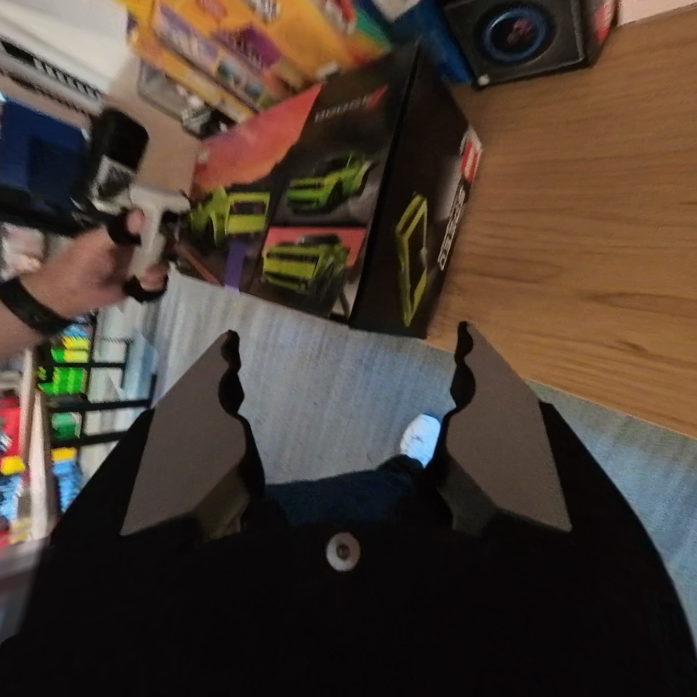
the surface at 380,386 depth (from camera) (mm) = 1052
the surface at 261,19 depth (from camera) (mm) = 177
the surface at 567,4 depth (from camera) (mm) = 142
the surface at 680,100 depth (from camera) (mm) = 142
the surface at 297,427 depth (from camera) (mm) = 1336
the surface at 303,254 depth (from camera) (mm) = 177
